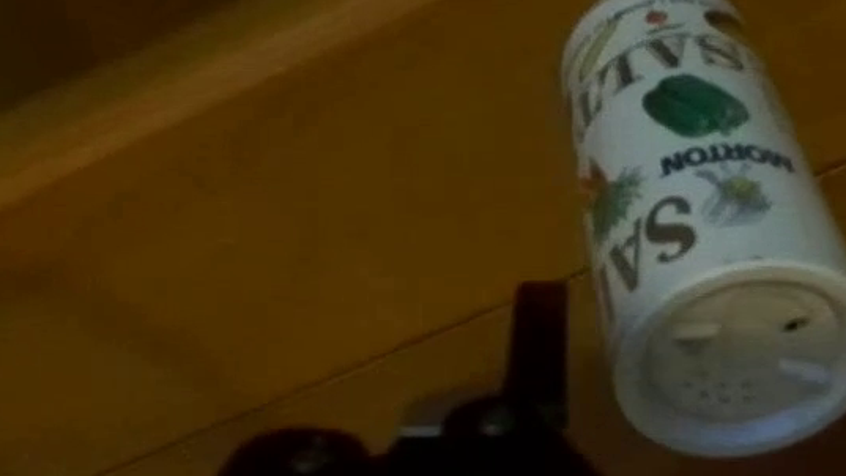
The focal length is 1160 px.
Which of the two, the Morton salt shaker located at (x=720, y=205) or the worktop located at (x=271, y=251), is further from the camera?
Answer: the worktop
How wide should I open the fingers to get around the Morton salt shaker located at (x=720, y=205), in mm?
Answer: 37 millimeters
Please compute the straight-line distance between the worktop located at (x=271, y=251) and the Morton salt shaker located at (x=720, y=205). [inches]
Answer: 5.3 inches
